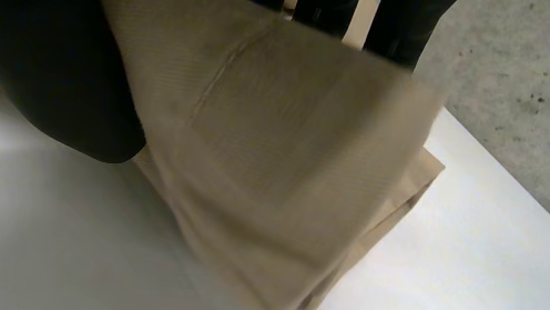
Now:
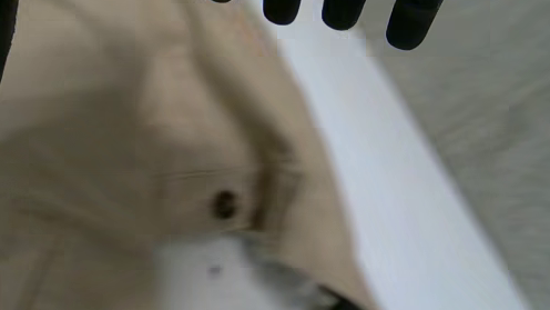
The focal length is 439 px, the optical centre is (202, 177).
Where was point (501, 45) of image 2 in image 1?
out of view
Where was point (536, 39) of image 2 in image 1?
out of view
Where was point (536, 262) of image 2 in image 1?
[533, 101]
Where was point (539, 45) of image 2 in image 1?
out of view
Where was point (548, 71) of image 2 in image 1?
out of view
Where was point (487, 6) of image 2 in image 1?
out of view
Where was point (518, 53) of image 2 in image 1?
out of view
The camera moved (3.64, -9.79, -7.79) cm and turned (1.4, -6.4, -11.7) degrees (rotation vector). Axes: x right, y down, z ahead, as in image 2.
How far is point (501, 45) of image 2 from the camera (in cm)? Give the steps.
Same point in image 1: out of view, so can't triangulate
Depth: about 56.6 cm
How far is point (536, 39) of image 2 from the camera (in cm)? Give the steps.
Same point in image 1: out of view, so can't triangulate
Depth: about 53.9 cm
